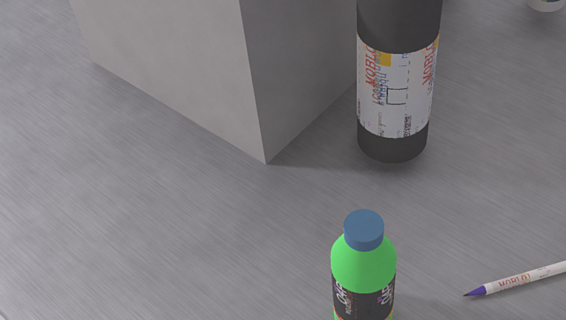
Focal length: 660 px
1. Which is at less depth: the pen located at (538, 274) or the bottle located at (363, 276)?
the bottle
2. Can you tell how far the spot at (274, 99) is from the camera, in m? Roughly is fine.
roughly 0.67m
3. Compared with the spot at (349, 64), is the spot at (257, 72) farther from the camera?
no
